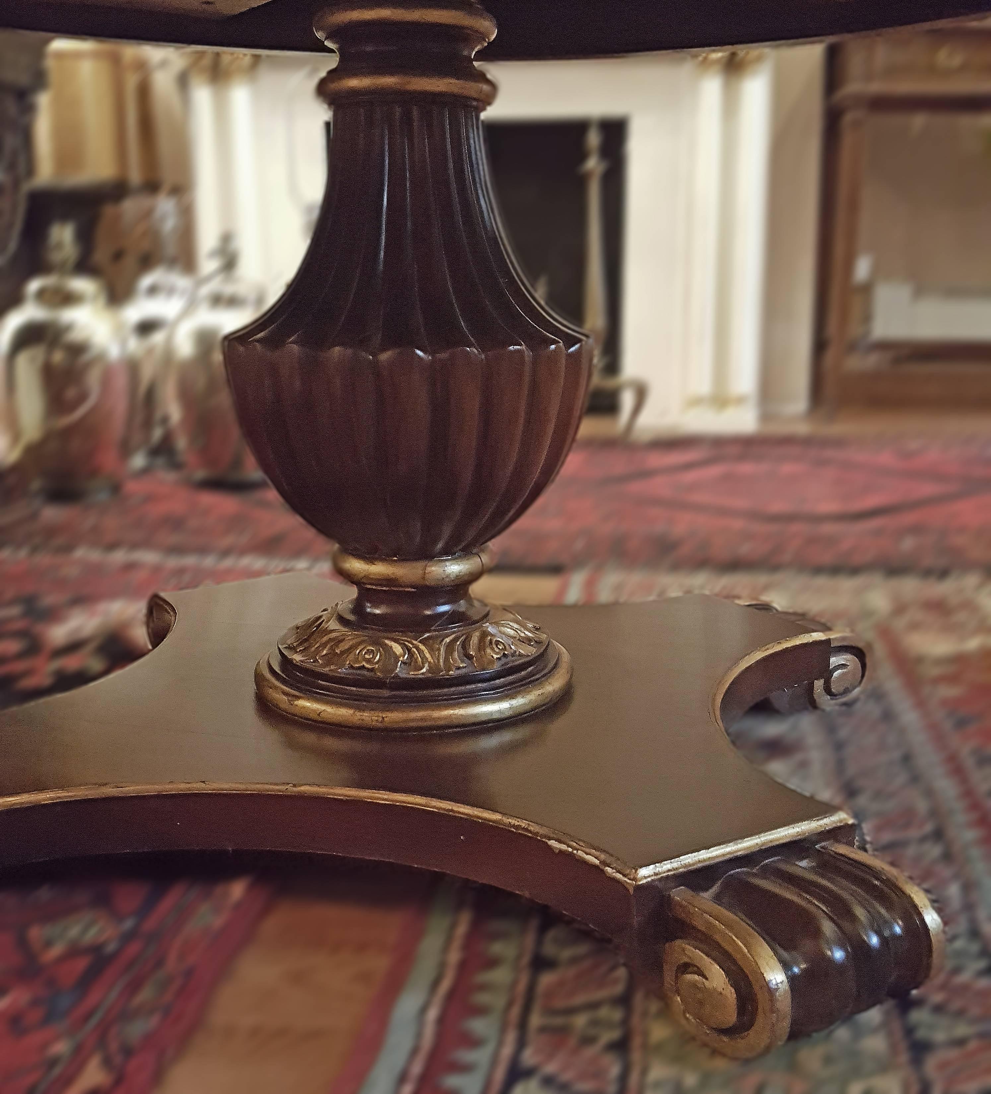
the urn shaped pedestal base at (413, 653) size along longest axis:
22 centimeters
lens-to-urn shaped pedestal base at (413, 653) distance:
132 centimeters
